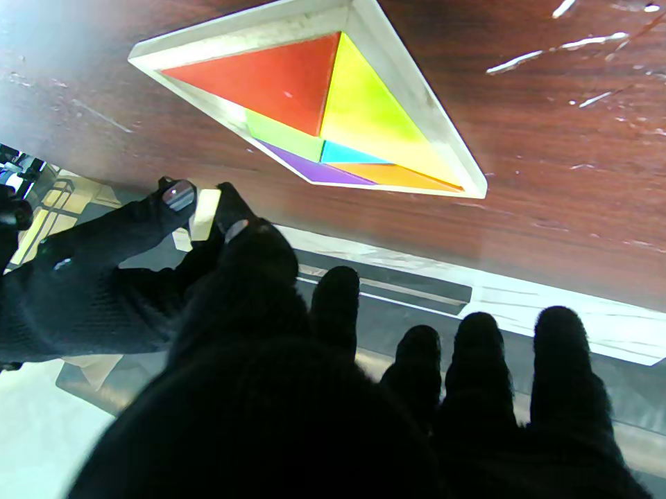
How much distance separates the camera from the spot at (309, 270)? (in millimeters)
664 millimeters.
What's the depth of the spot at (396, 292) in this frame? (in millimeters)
601 millimeters.
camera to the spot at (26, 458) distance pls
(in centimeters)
71.6 centimeters.
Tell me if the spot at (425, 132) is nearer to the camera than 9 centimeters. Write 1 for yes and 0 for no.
0
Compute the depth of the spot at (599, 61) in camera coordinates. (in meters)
0.121 meters.
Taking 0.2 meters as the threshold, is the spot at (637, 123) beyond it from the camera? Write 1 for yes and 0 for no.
0
